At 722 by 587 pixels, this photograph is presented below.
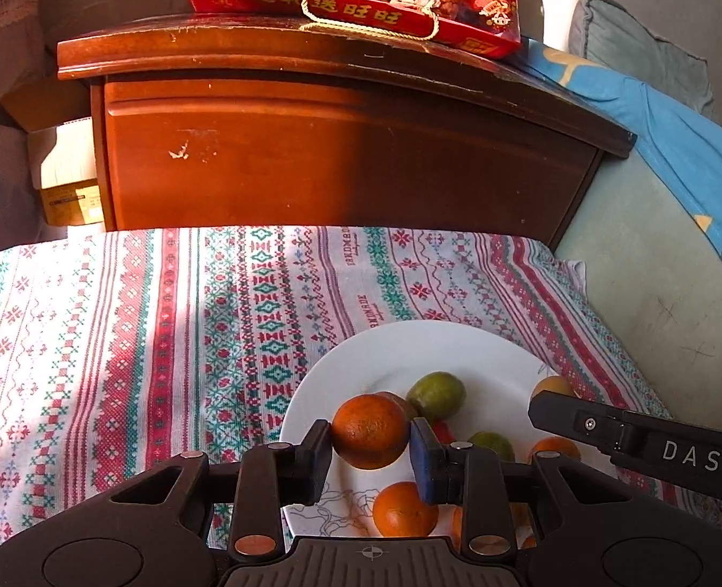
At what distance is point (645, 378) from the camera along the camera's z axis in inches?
11.60

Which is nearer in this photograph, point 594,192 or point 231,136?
point 231,136

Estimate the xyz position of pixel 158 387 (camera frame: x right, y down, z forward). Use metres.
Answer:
(-0.113, 0.050, 0.198)

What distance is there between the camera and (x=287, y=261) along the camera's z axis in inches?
11.73

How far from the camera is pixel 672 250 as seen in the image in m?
0.27

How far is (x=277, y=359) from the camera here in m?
0.23

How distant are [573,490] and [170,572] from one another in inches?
3.39

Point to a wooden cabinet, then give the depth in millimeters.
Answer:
(341,144), 290 millimeters

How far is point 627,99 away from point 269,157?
0.35 meters

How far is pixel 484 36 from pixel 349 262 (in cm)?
34.3

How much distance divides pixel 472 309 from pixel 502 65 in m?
0.31

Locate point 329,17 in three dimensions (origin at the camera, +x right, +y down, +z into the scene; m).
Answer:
(-0.040, -0.330, 0.395)

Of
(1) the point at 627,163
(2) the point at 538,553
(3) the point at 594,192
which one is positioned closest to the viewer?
(2) the point at 538,553

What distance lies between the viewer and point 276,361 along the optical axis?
0.23m

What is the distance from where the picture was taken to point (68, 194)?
377 millimetres

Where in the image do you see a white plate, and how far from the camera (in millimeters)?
(411, 348), 249 millimeters

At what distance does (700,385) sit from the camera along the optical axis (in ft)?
0.77

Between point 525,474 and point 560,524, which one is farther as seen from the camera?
point 525,474

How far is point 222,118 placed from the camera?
25.6 cm

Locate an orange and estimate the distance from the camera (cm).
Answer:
(370, 430), 13.5 cm

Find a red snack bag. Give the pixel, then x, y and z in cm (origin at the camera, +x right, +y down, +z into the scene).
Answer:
(362,0), at (-0.1, -33.2, 36.2)

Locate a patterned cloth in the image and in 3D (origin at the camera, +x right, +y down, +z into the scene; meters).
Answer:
(105, 336), at (-0.163, 0.023, 0.216)
